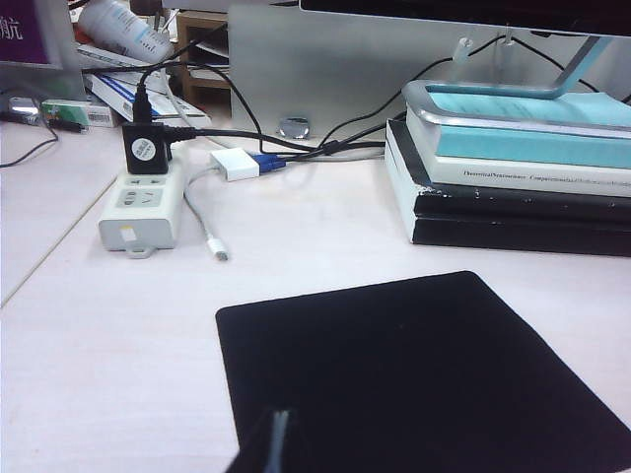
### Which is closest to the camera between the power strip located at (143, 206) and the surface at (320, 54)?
power strip located at (143, 206)

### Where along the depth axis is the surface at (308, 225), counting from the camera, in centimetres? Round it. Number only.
44

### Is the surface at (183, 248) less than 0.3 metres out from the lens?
no

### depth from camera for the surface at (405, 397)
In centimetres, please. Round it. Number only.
27

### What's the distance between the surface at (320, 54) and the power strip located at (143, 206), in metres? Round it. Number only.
0.34

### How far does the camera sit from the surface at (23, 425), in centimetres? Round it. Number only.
24

